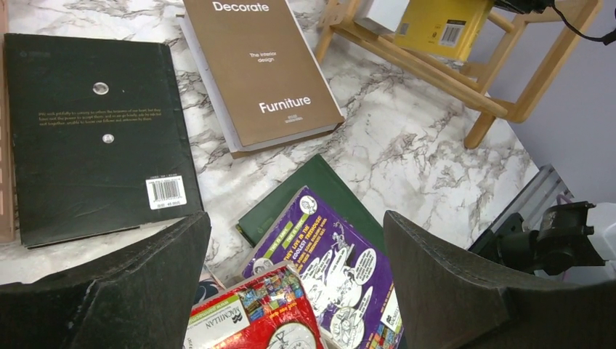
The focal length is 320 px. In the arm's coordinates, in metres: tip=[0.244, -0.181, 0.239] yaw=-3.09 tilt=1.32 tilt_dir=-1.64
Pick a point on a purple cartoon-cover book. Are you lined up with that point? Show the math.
Purple cartoon-cover book: pixel (311, 239)
Going straight down, the gripper lands at: (215, 274)
Gap right in the image ≈ 0.096 m
Gap up in the image ≈ 0.038 m
Image right, in the arm's axes = (cos(yaw), sin(yaw)) = (cos(-3.09), sin(-3.09)) = (-0.999, -0.052)
Image up, in the arm's axes = (-sin(yaw), cos(yaw)) = (0.052, -0.999)
Move = gap right · image right + gap up · image up = 0.096 · (-0.999, -0.052) + 0.038 · (0.052, -0.999) = (-0.094, -0.043) m
Target = tip + move = (0.244, -0.181) + (-0.094, -0.043) = (0.150, -0.224) m
Length of the move = √((-0.094)² + (-0.043)²) = 0.103 m
Lined up (within 0.02 m)? 0.103 ≥ 0.02, so no
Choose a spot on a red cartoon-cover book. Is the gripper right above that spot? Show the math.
Red cartoon-cover book: pixel (257, 316)
Going straight down, the gripper lands at: (215, 274)
Gap right in the image ≈ 0.027 m
Gap up in the image ≈ -0.042 m
Image right, in the arm's axes = (cos(yaw), sin(yaw)) = (cos(-3.09), sin(-3.09)) = (-0.999, -0.052)
Image up, in the arm's axes = (-sin(yaw), cos(yaw)) = (0.052, -0.999)
Move = gap right · image right + gap up · image up = 0.027 · (-0.999, -0.052) + (-0.042) · (0.052, -0.999) = (-0.029, 0.041) m
Target = tip + move = (0.244, -0.181) + (-0.029, 0.041) = (0.215, -0.140) m
Length of the move = √((-0.029)² + 0.041²) = 0.050 m
Lined up (within 0.02 m)? 0.050 ≥ 0.02, so no
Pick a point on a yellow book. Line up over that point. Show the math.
Yellow book: pixel (442, 25)
Going straight down, the gripper lands at: (215, 274)
Gap right in the image ≈ 0.212 m
Gap up in the image ≈ 0.288 m
Image right, in the arm's axes = (cos(yaw), sin(yaw)) = (cos(-3.09), sin(-3.09)) = (-0.999, -0.052)
Image up, in the arm's axes = (-sin(yaw), cos(yaw)) = (0.052, -0.999)
Move = gap right · image right + gap up · image up = 0.212 · (-0.999, -0.052) + 0.288 · (0.052, -0.999) = (-0.197, -0.299) m
Target = tip + move = (0.244, -0.181) + (-0.197, -0.299) = (0.047, -0.480) m
Length of the move = √((-0.197)² + (-0.299)²) = 0.358 m
Lined up to begin with (within 0.02 m)? 0.358 ≥ 0.02, so no
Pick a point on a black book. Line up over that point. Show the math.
Black book: pixel (105, 176)
Going straight down, the gripper lands at: (215, 274)
Gap right in the image ≈ -0.119 m
Gap up in the image ≈ 0.083 m
Image right, in the arm's axes = (cos(yaw), sin(yaw)) = (cos(-3.09), sin(-3.09)) = (-0.999, -0.052)
Image up, in the arm's axes = (-sin(yaw), cos(yaw)) = (0.052, -0.999)
Move = gap right · image right + gap up · image up = -0.119 · (-0.999, -0.052) + 0.083 · (0.052, -0.999) = (0.123, -0.077) m
Target = tip + move = (0.244, -0.181) + (0.123, -0.077) = (0.367, -0.258) m
Length of the move = √(0.123² + (-0.077)²) = 0.145 m
Lined up to begin with (within 0.02 m)? 0.145 ≥ 0.02, so no
